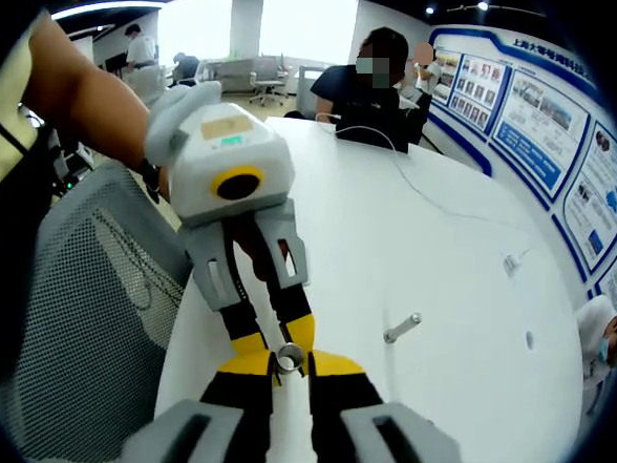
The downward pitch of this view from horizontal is 46 deg.
